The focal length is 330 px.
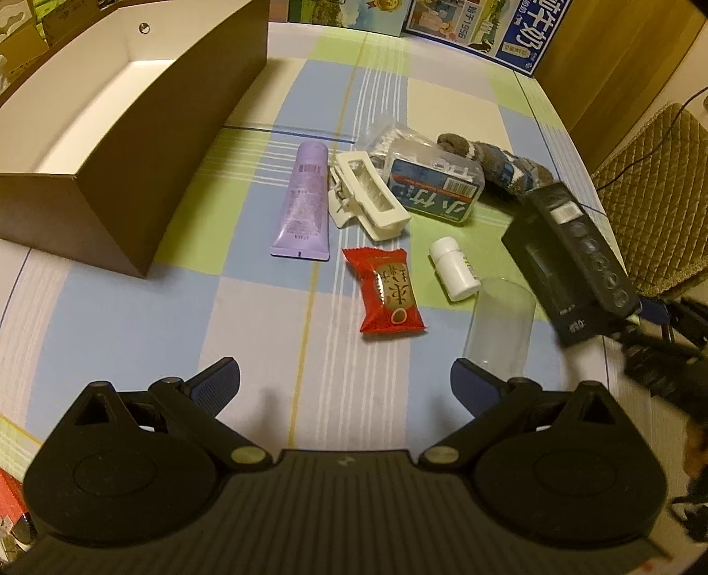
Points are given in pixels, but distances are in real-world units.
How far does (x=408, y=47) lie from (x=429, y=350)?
51.1 cm

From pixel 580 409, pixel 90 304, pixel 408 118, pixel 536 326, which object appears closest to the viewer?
pixel 580 409

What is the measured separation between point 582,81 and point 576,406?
90.7 centimetres

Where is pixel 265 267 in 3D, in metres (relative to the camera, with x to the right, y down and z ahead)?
(-0.062, -0.011, 0.247)

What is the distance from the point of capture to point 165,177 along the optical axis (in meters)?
0.222

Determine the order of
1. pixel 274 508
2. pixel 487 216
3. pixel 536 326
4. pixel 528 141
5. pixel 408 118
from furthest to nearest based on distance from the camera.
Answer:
pixel 528 141 > pixel 408 118 > pixel 487 216 > pixel 536 326 > pixel 274 508

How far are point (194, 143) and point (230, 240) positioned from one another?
0.101 metres

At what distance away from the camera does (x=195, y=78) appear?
21.0 cm

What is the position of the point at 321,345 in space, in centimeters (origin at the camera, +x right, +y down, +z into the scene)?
(-1.7, 4.5, 22.7)

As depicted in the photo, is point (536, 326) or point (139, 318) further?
point (536, 326)

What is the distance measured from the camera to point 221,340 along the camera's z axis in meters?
0.216

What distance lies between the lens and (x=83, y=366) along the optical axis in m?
0.184

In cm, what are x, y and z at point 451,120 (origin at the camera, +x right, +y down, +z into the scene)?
(13.5, -20.6, 37.3)

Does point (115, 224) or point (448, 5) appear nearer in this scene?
point (115, 224)

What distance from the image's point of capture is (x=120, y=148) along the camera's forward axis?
151 millimetres

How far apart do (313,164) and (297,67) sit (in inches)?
8.97

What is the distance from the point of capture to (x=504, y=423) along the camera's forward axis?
0.069 meters

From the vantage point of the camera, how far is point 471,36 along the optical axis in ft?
1.529

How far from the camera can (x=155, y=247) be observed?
0.762 feet

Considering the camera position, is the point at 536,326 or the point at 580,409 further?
the point at 536,326

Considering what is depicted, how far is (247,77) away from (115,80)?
23.2 cm

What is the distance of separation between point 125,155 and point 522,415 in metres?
0.231

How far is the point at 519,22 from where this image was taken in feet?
1.336
